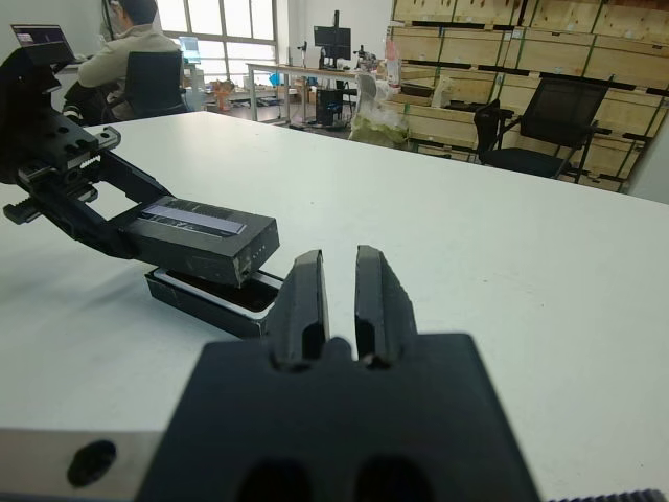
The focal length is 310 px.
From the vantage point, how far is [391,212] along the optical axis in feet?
1.31

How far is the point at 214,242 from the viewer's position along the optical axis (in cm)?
21.0

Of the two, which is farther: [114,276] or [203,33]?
[203,33]

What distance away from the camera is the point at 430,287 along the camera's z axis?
0.27 m

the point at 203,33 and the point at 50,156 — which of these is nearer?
the point at 50,156

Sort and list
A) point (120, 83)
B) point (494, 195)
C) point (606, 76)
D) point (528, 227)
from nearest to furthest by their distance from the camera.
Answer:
point (528, 227) < point (494, 195) < point (120, 83) < point (606, 76)

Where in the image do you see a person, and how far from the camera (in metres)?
(131, 43), 1.552 metres

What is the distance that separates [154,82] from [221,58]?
2.86 m

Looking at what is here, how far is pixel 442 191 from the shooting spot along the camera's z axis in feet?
1.56

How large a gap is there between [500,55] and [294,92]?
2.57 meters

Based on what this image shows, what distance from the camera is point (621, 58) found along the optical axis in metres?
1.90

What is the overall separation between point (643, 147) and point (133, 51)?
3.10m

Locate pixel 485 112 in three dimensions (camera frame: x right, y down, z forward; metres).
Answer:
(0.932, -1.038, 2.060)

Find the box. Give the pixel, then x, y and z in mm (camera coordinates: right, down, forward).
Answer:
(211, 303), at (-90, 24, 208)

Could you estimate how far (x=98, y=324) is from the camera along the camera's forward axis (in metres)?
0.21

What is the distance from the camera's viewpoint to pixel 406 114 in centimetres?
263.6

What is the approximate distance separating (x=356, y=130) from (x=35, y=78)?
2.44 meters

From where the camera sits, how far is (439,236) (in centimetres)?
35.1

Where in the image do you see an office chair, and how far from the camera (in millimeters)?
(533,126), 2088 millimeters

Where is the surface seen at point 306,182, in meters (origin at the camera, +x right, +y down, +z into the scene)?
(-0.060, -0.132, 0.476)
